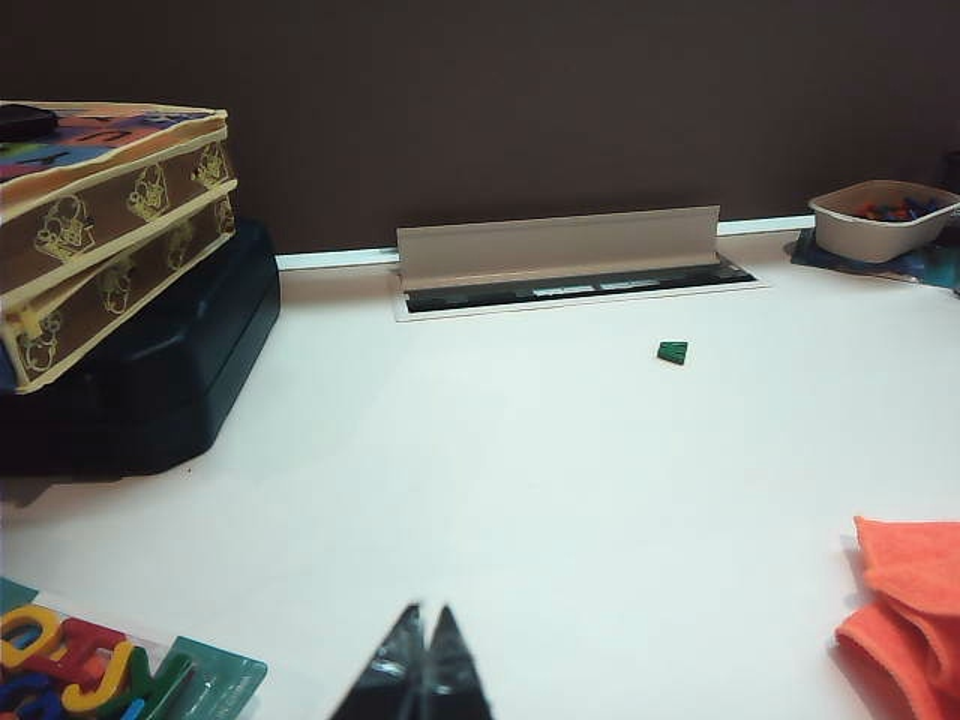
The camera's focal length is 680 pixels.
how far is the cloth at 908,621 away from the gripper tips
Report lengths in inches.
Approximately 12.8 in.
